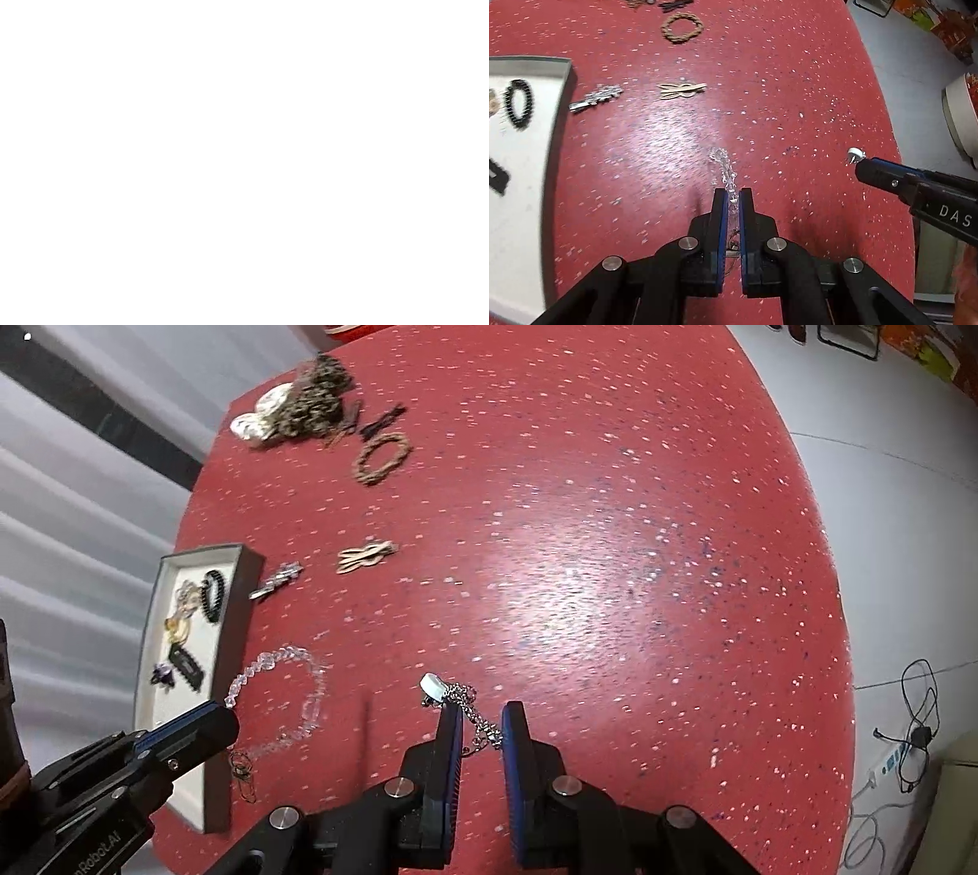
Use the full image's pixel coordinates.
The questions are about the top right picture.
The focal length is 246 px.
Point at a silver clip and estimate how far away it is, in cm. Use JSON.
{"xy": [596, 98], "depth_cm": 23.8}
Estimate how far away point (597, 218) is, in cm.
20.7
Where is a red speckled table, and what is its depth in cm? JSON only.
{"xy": [771, 59], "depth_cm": 34.5}
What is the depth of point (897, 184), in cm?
13.9
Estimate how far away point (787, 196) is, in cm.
28.0
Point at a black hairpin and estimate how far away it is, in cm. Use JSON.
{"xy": [675, 2], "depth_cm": 32.5}
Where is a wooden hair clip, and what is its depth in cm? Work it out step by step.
Location: (682, 90)
Edges: (660, 91), (705, 90)
Apparent span = sqrt((705 - 660)**2 + (91 - 90)**2) = 45 px
Actual span ~ 5.4 cm
Depth = focal length * actual span / apparent span = 246 * 5.4 / 45 = 29.5 cm
